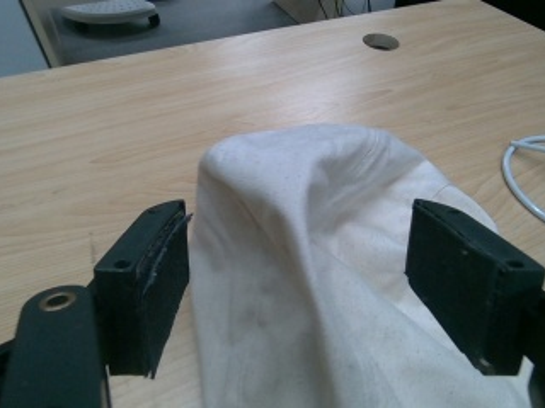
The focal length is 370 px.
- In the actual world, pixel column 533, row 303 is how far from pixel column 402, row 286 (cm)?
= 16.3
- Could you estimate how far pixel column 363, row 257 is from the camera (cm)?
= 22.6
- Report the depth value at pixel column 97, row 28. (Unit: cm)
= 168.8
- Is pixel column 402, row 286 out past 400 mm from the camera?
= No
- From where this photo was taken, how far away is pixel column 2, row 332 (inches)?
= 8.7
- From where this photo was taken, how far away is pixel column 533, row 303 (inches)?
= 2.7
